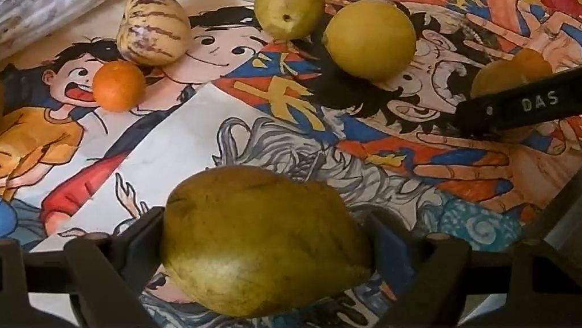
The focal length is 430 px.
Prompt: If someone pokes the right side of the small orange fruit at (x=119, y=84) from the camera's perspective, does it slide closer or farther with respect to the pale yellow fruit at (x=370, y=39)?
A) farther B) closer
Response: A) farther

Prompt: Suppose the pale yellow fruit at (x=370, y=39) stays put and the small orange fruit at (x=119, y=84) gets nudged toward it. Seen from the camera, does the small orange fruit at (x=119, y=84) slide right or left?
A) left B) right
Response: B) right

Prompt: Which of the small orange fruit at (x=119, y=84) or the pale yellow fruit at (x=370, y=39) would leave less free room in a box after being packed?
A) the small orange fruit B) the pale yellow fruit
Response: B) the pale yellow fruit

